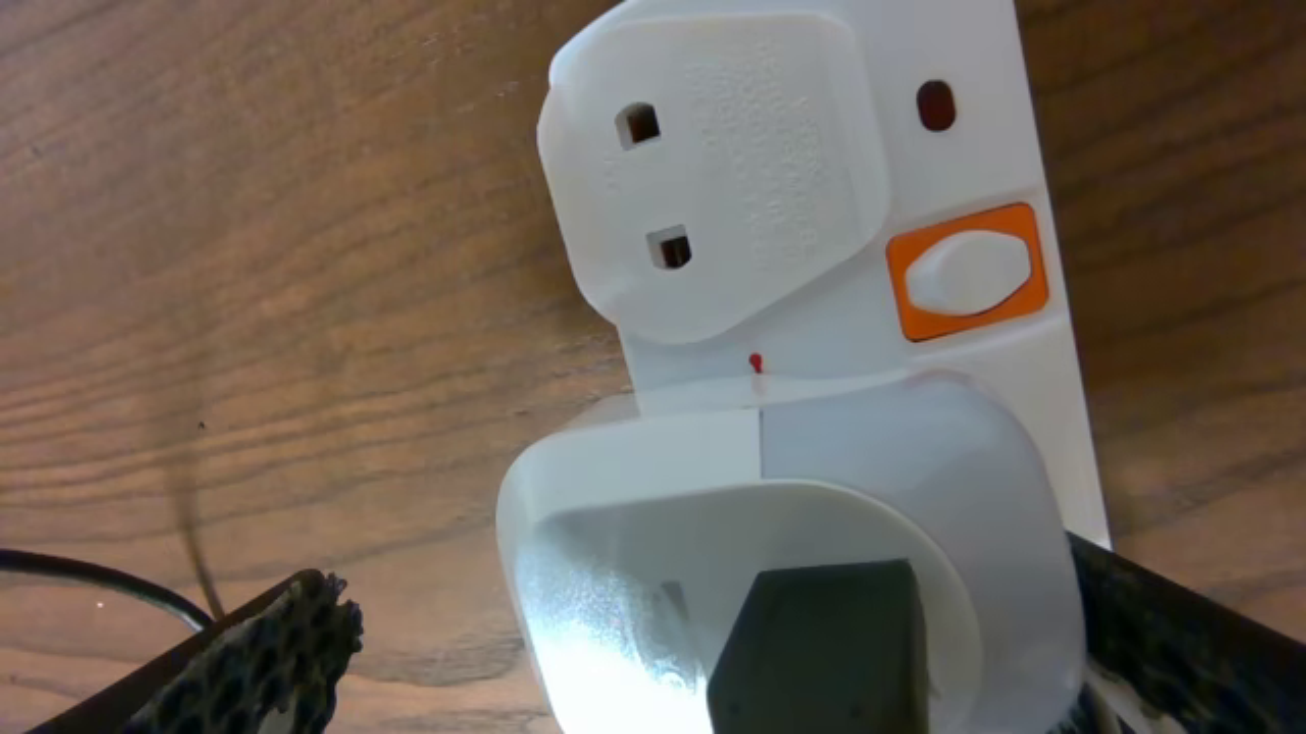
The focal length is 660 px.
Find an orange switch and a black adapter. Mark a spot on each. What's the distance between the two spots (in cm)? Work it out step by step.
Orange switch: at (964, 276), depth ≈ 9.3 cm
Black adapter: at (817, 643), depth ≈ 5.6 cm
Offset in the image plane ≈ 4.7 cm
Depth offset = 9.3 - 5.6 = 3.7 cm
Distance = √(offset in the image plane² + depth offset²) = √(4.7² + 3.7²) = 6.0 cm
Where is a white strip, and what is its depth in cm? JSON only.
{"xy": [980, 153], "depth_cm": 9.0}
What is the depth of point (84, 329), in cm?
18.0
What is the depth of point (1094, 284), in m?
0.109
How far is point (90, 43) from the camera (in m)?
0.159
